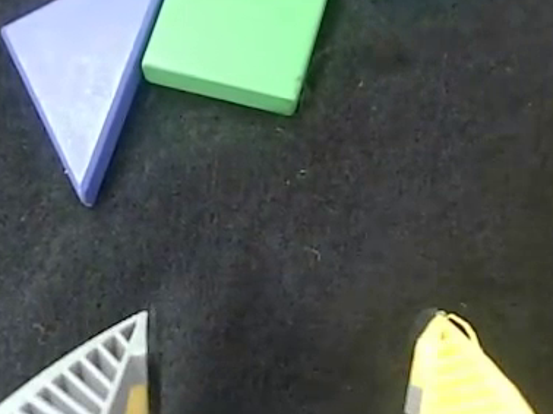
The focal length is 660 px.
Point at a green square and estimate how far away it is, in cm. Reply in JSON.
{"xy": [237, 25], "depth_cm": 15.4}
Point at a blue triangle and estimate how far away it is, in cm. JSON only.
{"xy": [78, 47], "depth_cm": 15.8}
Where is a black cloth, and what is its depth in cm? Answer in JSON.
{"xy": [464, 164], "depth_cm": 15.3}
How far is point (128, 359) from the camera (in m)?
0.113
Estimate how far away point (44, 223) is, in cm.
15.8
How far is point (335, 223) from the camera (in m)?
0.153
